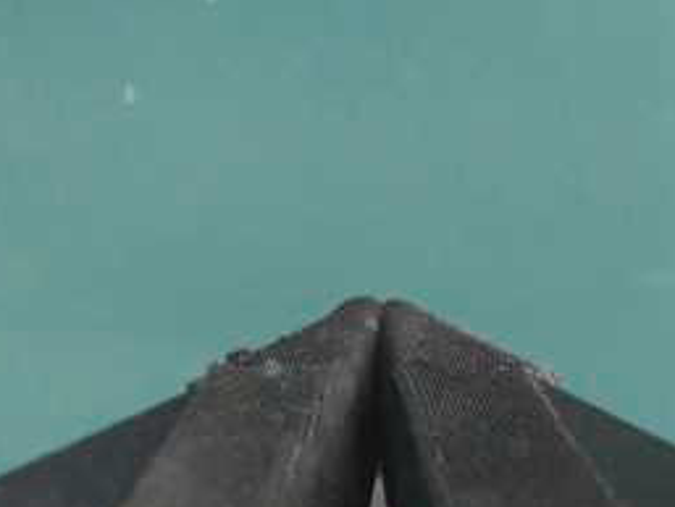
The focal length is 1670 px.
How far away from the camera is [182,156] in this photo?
40.8cm

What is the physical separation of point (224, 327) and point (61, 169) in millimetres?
56

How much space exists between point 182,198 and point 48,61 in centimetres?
4.6

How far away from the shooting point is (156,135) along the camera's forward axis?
40.8 centimetres

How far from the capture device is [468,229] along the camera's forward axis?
0.410 meters

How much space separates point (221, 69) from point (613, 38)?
3.70 inches

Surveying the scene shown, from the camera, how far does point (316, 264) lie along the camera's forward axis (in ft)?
1.357

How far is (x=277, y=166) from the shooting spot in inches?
16.08

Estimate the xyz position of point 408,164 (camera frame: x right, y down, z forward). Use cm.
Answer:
(1.7, -2.2, 40.7)

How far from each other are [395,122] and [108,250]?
0.078 metres

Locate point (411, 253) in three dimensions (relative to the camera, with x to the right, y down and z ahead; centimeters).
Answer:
(1.8, 0.0, 41.2)

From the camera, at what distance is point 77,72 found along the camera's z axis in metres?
0.405

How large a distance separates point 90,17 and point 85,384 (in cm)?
9.2

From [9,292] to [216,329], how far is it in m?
0.053

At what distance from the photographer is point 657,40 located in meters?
0.398

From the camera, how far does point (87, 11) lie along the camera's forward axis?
15.79 inches

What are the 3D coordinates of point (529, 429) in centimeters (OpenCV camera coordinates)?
(1.2, 1.1, 10.4)

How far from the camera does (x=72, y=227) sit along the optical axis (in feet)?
1.357
